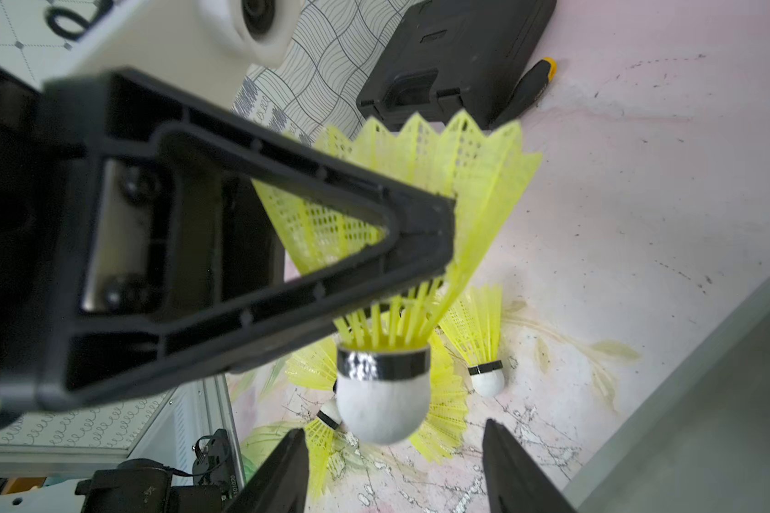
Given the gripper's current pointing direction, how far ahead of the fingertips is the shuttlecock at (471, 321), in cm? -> 13.7 cm
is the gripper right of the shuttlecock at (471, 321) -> no
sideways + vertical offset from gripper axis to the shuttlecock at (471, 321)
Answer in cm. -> 6.0 cm right, then 5.5 cm down
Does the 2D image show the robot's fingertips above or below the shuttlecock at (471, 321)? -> below
